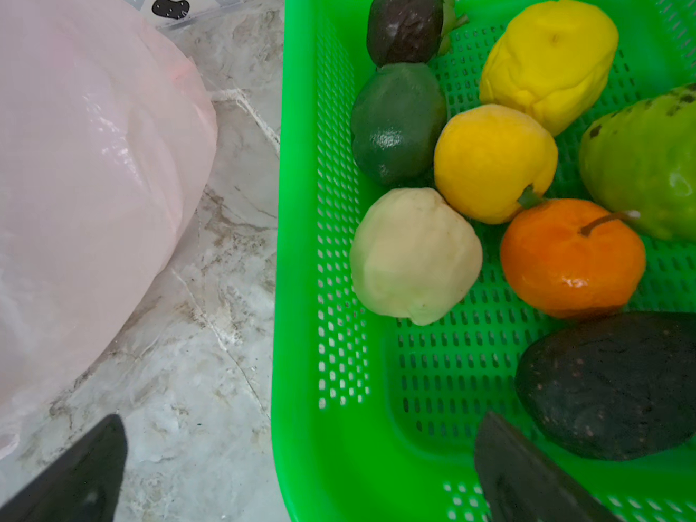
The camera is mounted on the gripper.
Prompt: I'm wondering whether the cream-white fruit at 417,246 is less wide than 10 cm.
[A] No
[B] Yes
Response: B

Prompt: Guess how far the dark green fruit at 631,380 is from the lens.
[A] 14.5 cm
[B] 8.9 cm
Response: A

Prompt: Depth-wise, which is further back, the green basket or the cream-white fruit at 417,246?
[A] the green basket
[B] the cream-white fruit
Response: A

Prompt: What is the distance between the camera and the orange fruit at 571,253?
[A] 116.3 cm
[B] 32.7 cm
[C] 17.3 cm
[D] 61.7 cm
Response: C

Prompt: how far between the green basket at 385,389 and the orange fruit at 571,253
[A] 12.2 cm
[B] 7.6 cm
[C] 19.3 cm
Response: A

